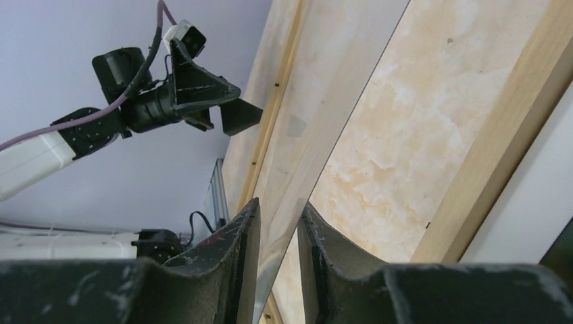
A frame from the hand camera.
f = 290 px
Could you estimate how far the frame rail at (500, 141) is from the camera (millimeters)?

126 millimeters

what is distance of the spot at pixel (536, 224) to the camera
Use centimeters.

11.8 centimeters

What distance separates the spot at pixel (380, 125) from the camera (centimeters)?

21.7 centimeters

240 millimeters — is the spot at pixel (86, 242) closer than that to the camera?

no

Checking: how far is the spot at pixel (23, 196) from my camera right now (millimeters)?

677 millimeters

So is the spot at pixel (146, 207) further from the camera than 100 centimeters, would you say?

no

